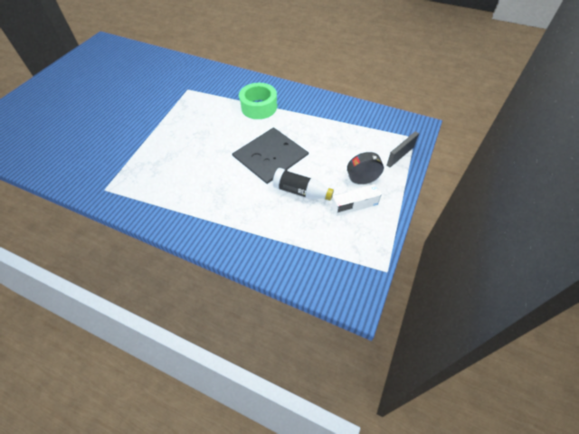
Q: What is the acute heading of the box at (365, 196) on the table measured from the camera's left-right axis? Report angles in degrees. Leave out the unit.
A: 18
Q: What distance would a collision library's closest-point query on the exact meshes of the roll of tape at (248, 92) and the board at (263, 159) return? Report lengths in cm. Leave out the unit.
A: 5.2
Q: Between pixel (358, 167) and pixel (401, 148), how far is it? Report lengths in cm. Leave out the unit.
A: 14.2
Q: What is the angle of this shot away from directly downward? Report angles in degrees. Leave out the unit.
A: 35
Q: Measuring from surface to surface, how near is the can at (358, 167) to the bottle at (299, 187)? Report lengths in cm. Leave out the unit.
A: 5.0
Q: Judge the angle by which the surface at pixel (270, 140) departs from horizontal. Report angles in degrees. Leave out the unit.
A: 0
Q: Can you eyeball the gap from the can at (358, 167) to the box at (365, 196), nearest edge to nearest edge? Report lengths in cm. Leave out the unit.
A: 3.2
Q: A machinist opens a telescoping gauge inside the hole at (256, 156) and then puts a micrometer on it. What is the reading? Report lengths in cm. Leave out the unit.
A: 2.7
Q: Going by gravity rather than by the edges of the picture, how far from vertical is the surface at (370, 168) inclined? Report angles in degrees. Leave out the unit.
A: 0
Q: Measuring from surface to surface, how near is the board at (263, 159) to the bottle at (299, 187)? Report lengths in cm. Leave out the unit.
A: 0.9
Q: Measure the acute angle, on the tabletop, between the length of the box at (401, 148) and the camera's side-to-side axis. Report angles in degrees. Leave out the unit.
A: 44
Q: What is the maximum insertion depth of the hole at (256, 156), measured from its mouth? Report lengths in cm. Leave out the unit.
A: 0.4
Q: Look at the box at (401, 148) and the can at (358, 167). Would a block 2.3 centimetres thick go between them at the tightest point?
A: Yes.
